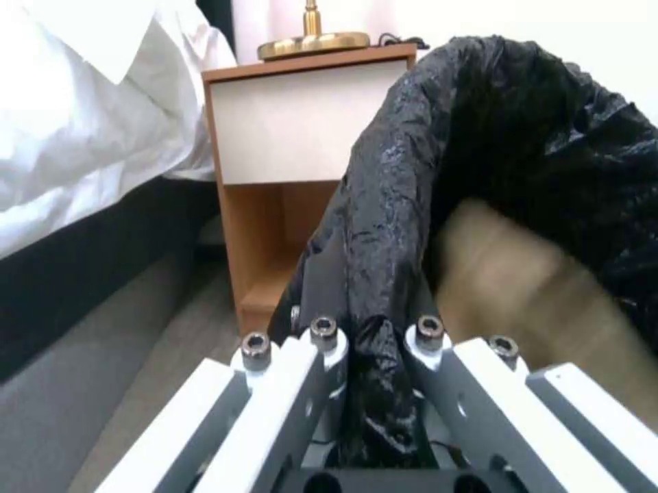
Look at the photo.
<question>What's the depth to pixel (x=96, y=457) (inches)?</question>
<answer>about 20.8 in</answer>
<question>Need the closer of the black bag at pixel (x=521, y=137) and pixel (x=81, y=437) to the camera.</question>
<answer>the black bag at pixel (x=521, y=137)</answer>
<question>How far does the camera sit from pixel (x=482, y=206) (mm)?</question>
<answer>about 201 mm</answer>
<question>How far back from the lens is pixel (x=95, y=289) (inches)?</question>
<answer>about 19.6 in</answer>
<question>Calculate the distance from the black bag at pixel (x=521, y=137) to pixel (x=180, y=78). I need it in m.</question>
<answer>about 0.463 m</answer>
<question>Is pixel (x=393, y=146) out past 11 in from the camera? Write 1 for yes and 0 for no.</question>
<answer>0</answer>
